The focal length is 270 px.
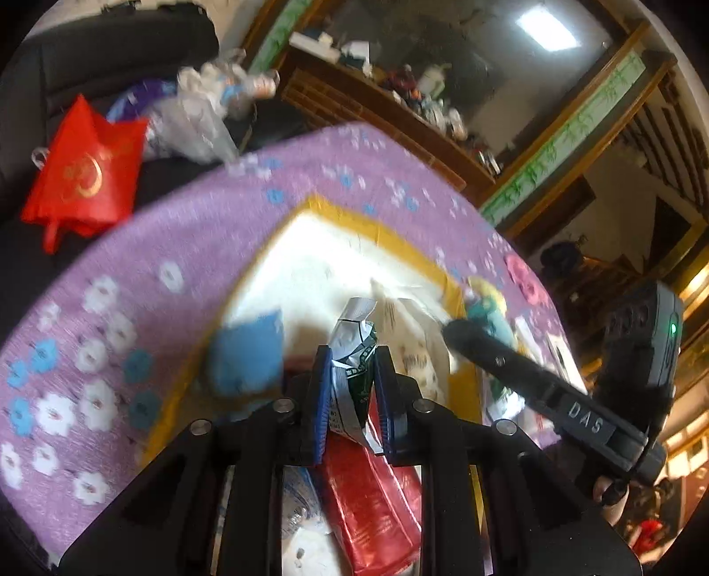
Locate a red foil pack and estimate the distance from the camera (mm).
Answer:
(372, 510), 112 mm

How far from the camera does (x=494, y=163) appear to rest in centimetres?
104.2

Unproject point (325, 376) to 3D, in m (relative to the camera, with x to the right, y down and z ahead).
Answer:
(-0.009, 0.031, 0.096)

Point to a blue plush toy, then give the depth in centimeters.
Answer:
(246, 355), 11.4 centimeters

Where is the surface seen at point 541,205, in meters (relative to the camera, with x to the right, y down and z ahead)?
(0.953, -0.426, 1.087)

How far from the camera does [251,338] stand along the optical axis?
0.389ft

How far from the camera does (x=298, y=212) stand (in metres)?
0.224

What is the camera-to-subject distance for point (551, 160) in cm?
101.1

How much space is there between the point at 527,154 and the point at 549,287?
246.7 cm

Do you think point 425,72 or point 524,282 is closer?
point 524,282

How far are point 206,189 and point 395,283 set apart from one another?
0.196 m

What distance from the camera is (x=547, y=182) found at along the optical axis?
1070 millimetres

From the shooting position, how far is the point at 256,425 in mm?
68

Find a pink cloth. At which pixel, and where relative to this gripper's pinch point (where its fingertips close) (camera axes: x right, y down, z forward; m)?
(523, 279), offset (0.424, -0.060, 0.450)

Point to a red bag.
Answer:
[84,173]

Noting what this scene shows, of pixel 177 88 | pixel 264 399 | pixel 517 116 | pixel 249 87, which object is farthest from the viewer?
pixel 517 116

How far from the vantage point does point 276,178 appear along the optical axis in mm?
254

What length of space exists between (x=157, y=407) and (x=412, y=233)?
1.187ft

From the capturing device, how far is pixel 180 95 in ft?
1.732

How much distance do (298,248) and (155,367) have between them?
0.485 feet

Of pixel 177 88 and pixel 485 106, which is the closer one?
pixel 177 88
